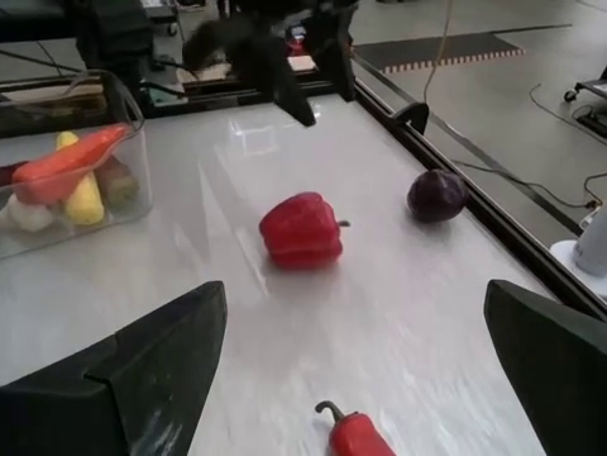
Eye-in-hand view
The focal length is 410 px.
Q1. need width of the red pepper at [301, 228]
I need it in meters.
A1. I'd put it at 0.080 m.

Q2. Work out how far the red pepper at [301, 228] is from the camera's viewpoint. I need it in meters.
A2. Roughly 0.403 m.

